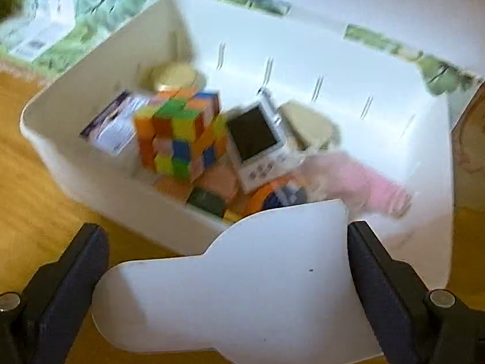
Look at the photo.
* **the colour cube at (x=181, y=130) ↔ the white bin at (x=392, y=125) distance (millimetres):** 241
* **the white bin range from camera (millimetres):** 368
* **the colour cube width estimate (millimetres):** 74
